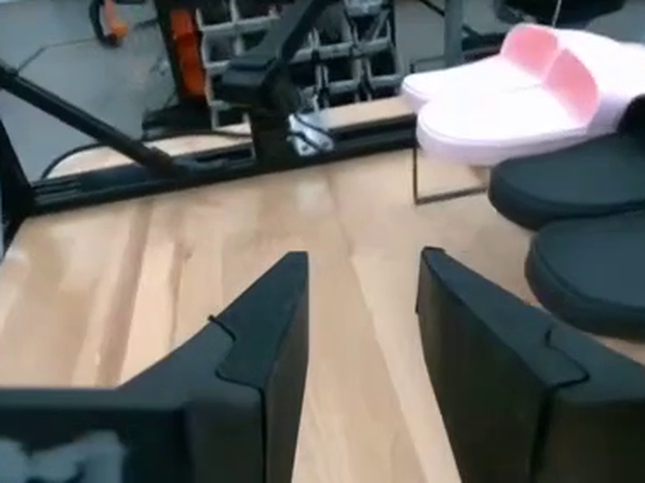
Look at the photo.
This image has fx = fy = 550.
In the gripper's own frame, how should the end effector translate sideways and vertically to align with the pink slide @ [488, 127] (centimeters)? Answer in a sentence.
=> It's 13.3 centimeters to the right and 5.9 centimeters down in the gripper's frame.
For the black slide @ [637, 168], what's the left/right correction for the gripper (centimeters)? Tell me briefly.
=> Looks like 21.0 centimeters to the right.
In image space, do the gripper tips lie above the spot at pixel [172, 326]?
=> Yes.
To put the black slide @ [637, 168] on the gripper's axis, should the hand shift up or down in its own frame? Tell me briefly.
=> You'd move down.
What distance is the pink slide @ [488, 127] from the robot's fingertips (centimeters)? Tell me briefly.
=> roughly 36.0 centimeters
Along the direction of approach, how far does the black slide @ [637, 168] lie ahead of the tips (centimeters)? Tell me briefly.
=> I'd say 25.1 centimeters.
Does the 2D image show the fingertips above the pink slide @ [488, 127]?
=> No.
